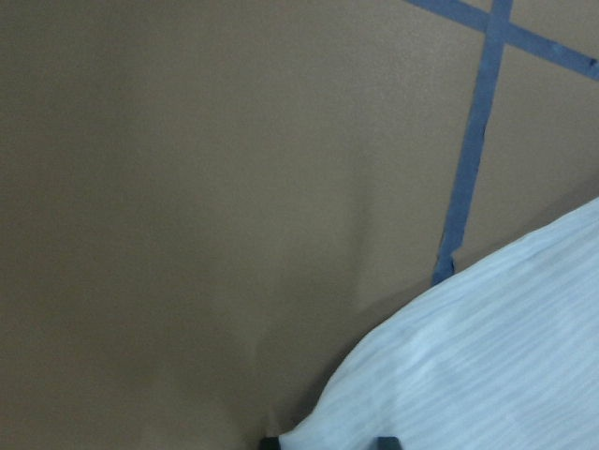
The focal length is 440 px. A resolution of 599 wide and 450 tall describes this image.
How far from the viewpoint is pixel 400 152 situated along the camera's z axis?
0.574ft

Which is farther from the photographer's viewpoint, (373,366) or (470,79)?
(470,79)

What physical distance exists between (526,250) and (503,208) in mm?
20

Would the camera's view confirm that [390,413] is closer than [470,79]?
Yes

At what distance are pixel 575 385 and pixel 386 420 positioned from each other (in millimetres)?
87

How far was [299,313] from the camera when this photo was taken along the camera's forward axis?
6.37 inches

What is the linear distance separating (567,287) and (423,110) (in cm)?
9.7

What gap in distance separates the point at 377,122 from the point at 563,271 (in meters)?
0.102

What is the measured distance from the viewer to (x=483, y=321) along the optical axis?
0.176 meters

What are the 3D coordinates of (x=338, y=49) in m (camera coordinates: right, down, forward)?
(0.015, -0.070, 0.172)

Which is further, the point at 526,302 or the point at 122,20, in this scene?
the point at 526,302

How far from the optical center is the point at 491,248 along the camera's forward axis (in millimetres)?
181

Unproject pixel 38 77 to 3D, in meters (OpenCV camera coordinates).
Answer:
(-0.090, -0.052, 0.149)

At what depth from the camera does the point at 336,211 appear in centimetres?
16.8

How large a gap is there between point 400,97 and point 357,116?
2.0cm

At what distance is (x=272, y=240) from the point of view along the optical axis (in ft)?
0.532

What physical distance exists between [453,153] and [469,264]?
46 mm

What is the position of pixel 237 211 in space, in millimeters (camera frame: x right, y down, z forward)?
(-23, -6, 160)

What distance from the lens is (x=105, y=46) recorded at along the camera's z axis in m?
0.154

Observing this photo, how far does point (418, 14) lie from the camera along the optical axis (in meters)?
0.180

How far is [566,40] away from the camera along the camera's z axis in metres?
0.196
